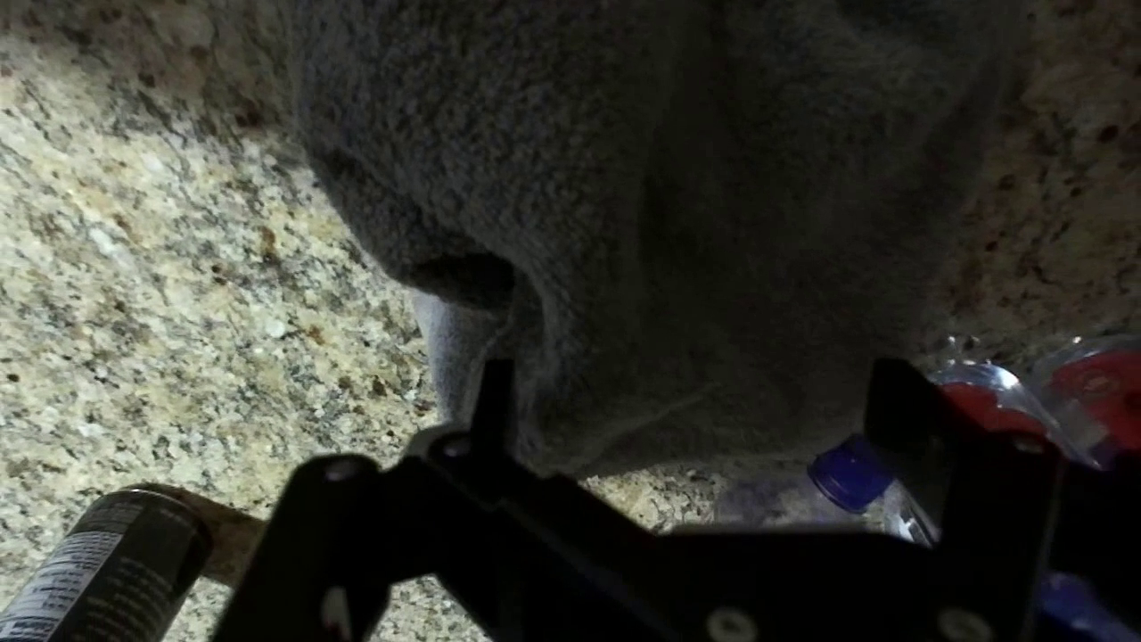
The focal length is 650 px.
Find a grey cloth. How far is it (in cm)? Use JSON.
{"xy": [652, 179], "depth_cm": 16.3}
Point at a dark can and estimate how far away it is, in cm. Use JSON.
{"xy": [104, 591], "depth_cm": 29.4}
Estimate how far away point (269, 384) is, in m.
0.311
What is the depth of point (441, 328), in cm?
26.9
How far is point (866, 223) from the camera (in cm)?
21.9
